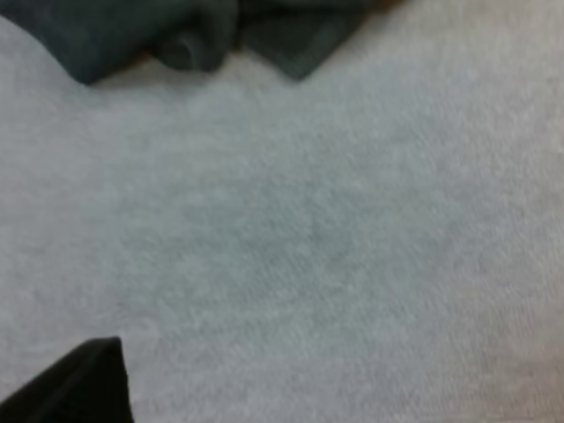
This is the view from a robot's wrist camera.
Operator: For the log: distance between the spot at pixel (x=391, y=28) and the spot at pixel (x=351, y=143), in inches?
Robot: approx. 3.3 in
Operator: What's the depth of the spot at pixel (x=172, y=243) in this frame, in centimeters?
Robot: approx. 43.3 cm
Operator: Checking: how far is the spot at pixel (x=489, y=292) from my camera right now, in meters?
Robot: approx. 0.369 m
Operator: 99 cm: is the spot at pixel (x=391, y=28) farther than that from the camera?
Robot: nope
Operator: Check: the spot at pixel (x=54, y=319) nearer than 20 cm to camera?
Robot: nope
